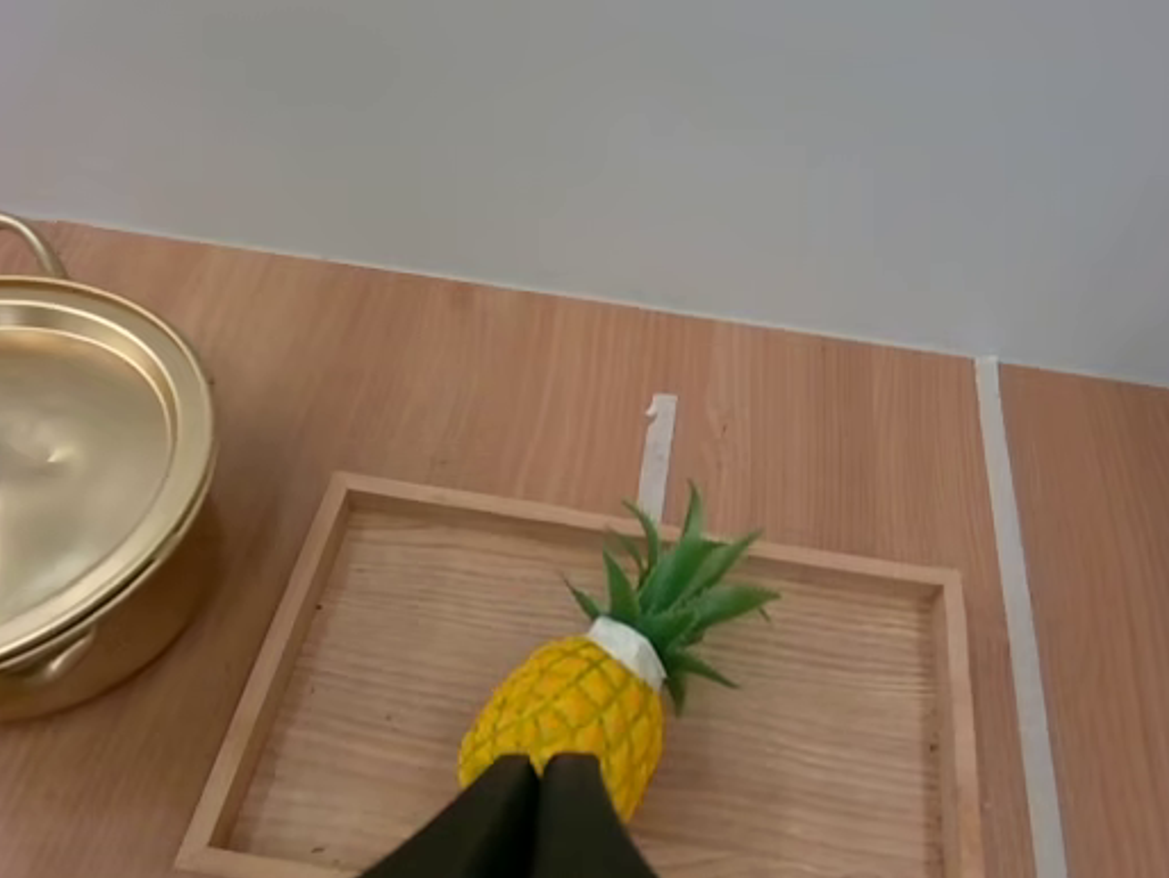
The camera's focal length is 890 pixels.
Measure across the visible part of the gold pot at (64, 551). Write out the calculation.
True size: about 16.3 cm
Edge pixels: (64, 274), (64, 706)
Size in the image = 706 - 274 = 432 px
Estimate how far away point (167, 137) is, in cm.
40.8
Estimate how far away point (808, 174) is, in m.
0.385
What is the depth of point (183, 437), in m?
0.304
